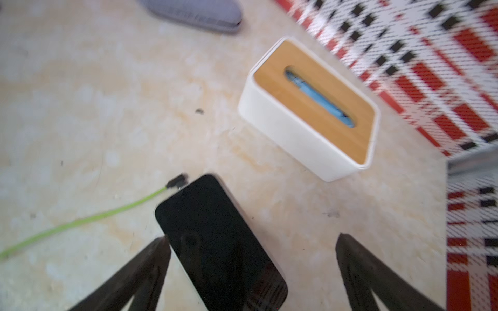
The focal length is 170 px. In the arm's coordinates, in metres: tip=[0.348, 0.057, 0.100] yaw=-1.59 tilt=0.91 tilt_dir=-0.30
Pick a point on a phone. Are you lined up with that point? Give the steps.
Phone: at (234, 274)
Spot straight below the gripper: (220, 242)
Offset right in the picture ≈ 0.017 m
Offset up in the picture ≈ -0.027 m
Picture right, in the arm's axes = (cos(yaw), sin(yaw)) = (cos(-1.59), sin(-1.59)) = (-0.019, -1.000)
Picture up, in the arm's axes = (-sin(yaw), cos(yaw)) = (1.000, -0.019)
Move = offset right × picture right + offset up × picture up = 0.017 × (-0.019, -1.000) + (-0.027) × (1.000, -0.019) = (-0.027, -0.016) m
Target = tip + move = (0.348, 0.057) + (-0.027, -0.016) = (0.321, 0.041) m
Distance to move = √((-0.027)² + (-0.016)²) = 0.031 m
Lined up (within 0.02 m)? 0.031 ≥ 0.02, so no
